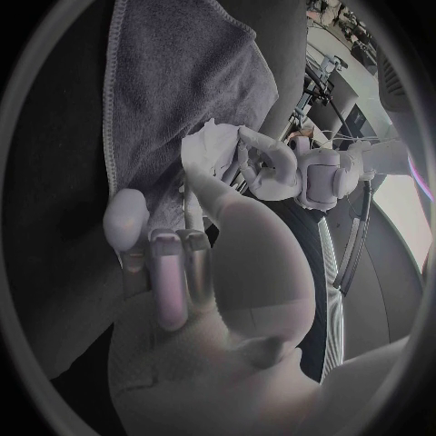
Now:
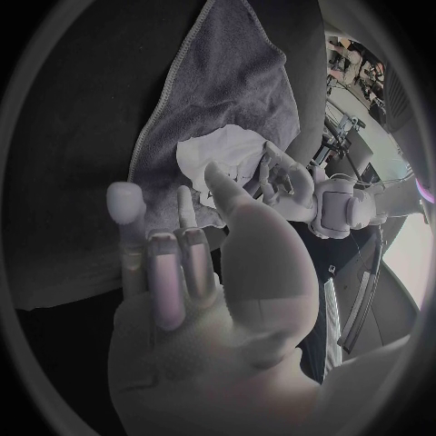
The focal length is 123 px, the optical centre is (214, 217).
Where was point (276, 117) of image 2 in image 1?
[249, 97]
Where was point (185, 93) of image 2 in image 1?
[133, 150]
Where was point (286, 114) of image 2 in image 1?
[261, 89]
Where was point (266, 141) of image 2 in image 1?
[239, 127]
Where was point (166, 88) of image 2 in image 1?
[110, 167]
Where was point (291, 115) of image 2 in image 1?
[266, 87]
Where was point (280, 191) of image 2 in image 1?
[261, 171]
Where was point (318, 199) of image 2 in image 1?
[302, 174]
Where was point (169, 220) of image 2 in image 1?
hidden
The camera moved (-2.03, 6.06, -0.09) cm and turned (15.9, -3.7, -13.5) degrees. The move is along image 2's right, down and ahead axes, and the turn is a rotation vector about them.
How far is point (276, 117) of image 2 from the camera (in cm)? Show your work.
Same point in image 1: (249, 97)
Lens distortion: too large to triangulate
Estimated depth ≈ 17.2 cm
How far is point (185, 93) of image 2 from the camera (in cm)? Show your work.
Same point in image 1: (133, 150)
Lens distortion: too large to triangulate
Estimated depth ≈ 8.8 cm
